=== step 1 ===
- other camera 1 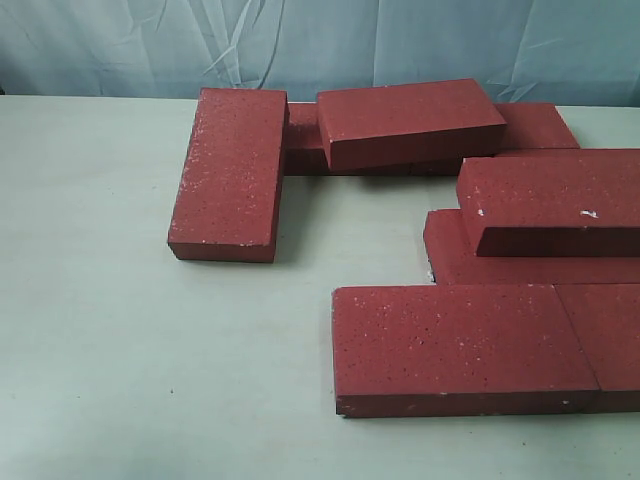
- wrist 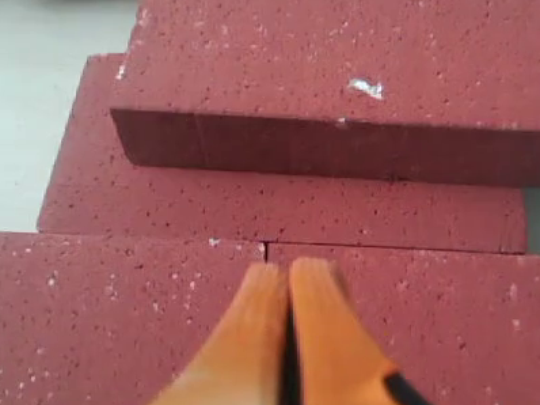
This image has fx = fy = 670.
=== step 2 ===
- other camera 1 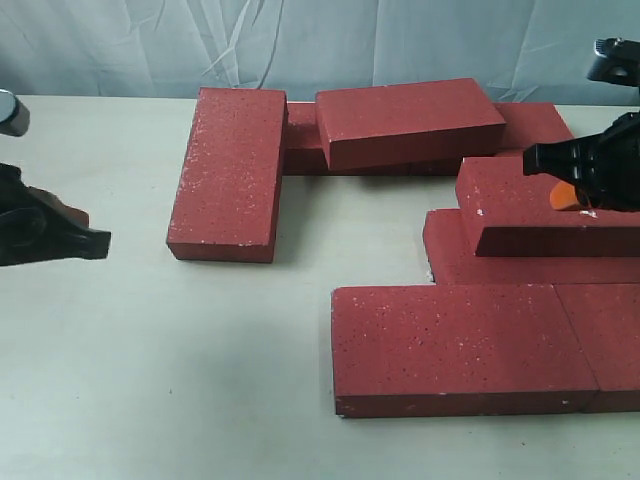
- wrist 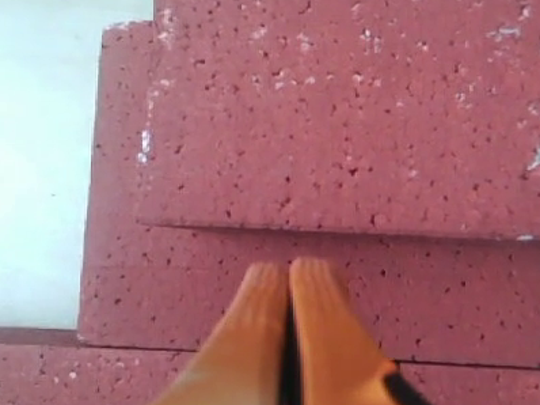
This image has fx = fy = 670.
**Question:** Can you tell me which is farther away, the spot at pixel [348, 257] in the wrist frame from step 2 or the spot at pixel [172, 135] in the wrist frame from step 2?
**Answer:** The spot at pixel [348, 257] in the wrist frame from step 2.

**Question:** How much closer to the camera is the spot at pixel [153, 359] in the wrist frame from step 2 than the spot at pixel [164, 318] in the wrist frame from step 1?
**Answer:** 6.6cm.

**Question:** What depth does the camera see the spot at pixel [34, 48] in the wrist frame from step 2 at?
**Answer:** 31.1cm.

